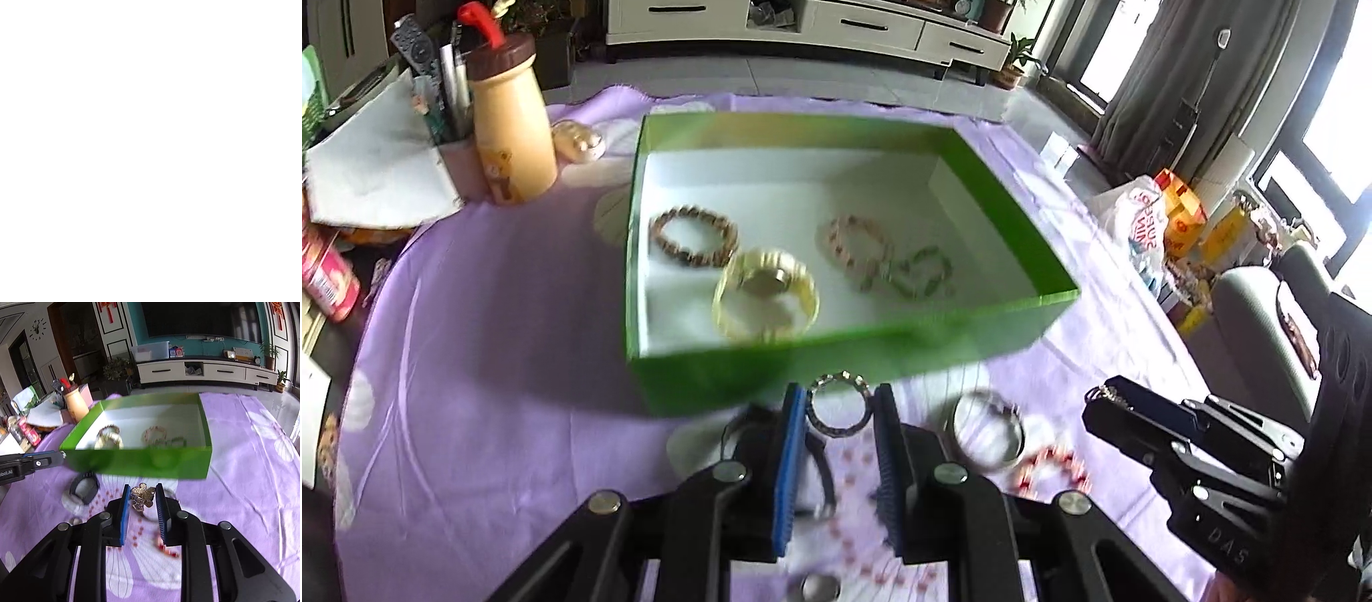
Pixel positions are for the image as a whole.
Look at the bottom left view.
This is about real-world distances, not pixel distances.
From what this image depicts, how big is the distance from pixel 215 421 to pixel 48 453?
14.44 inches

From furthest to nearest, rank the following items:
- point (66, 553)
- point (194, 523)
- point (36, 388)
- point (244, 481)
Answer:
point (36, 388) → point (244, 481) → point (194, 523) → point (66, 553)

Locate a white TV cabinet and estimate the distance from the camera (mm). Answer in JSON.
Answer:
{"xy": [205, 370], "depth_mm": 1476}

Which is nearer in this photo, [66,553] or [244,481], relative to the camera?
[66,553]

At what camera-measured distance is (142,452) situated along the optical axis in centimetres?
20.2

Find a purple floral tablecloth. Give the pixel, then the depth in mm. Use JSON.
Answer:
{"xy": [250, 486], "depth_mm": 196}

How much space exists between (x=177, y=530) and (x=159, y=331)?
212.6 cm

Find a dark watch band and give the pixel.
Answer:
[84,487]

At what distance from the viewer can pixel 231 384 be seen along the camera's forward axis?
1540 millimetres

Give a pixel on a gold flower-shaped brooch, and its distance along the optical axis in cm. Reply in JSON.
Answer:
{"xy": [142, 495], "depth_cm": 12.5}

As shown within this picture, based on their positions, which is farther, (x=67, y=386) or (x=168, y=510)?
(x=67, y=386)

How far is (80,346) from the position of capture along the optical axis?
275.2cm

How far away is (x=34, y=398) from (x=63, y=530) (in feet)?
2.592

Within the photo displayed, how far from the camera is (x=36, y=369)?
192.5 cm

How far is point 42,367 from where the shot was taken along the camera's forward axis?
6.234ft

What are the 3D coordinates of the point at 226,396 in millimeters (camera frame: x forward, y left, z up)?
(442, -283, 203)

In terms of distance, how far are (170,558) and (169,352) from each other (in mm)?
1943

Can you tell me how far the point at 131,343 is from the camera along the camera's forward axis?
159.8 centimetres

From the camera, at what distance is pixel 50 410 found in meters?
0.456

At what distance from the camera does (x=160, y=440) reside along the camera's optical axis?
316 millimetres

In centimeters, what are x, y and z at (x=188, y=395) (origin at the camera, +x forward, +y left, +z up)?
(32.5, -9.7, 14.1)
